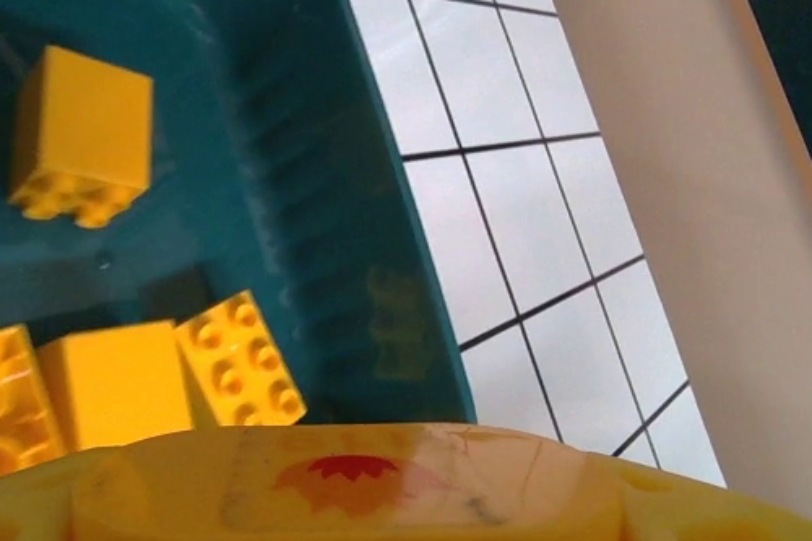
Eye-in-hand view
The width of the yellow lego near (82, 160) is 4.1 cm.
